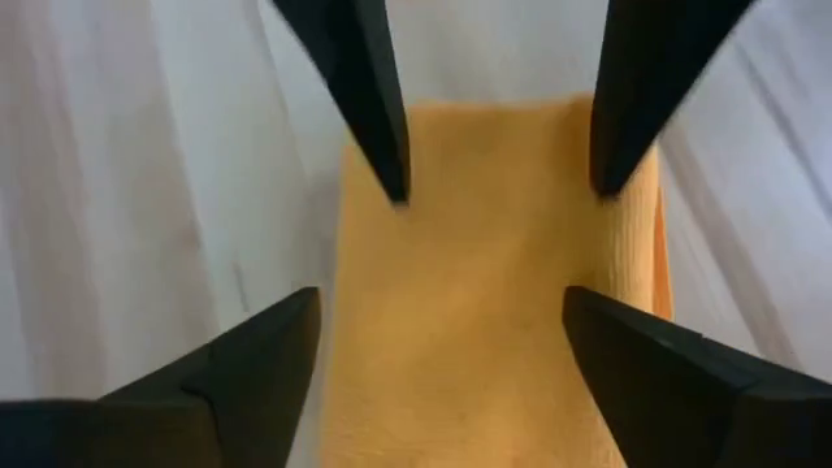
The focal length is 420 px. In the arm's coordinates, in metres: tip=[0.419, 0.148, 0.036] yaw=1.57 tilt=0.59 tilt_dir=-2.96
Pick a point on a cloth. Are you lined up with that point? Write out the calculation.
Cloth: pixel (458, 391)
Going straight down, the gripper lands at: (455, 304)
Offset right in the picture ≈ 0.001 m
Offset up in the picture ≈ -0.023 m
Picture right, in the arm's axes = (cos(yaw), sin(yaw)) = (cos(1.57), sin(1.57)) = (0.001, 1.000)
Picture up, in the arm's axes = (-sin(yaw), cos(yaw)) = (-1.000, 0.001)
Move = offset right × picture right + offset up × picture up = 0.001 × (0.001, 1.000) + (-0.023) × (-1.000, 0.001) = (0.023, 0.001) m
Target = tip + move = (0.419, 0.148) + (0.023, 0.001) = (0.442, 0.149) m
Distance to move = √(0.023² + 0.001²) = 0.023 m
Lined up (within 0.02 m)? 0.023 ≥ 0.02, so no
